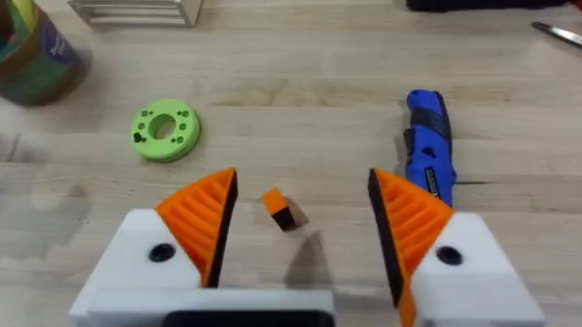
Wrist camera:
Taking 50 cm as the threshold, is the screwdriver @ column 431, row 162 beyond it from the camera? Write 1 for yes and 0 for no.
0
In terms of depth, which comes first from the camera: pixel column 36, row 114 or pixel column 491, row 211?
pixel column 491, row 211
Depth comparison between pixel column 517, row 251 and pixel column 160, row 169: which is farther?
pixel column 160, row 169
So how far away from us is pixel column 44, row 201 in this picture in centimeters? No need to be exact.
46
